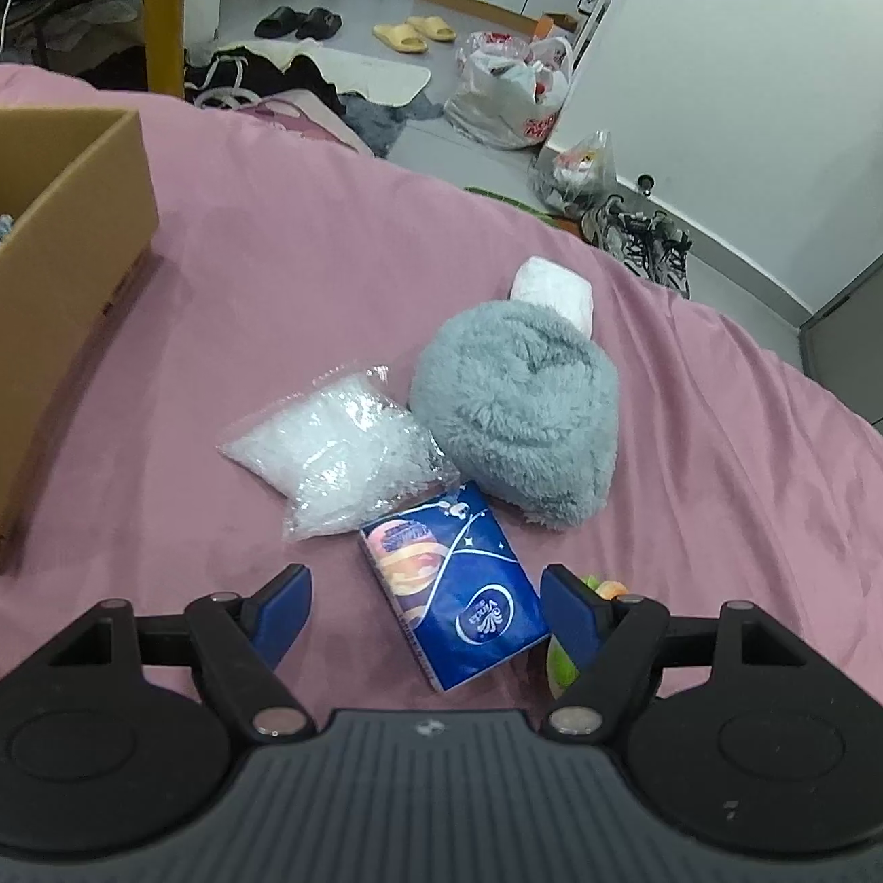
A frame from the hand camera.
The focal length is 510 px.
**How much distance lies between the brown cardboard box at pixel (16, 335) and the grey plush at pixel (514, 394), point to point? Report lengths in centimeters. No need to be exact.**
Somewhere around 19 cm.

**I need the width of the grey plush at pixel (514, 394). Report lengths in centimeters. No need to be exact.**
Probably around 9 cm.

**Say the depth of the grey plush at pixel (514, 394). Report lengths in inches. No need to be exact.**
I'd say 7 in.

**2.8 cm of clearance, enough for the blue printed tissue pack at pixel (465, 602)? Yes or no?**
no

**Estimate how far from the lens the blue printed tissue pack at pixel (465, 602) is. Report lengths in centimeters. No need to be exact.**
18 cm, roughly.

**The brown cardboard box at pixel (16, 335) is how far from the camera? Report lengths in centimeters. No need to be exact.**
Close to 14 cm.

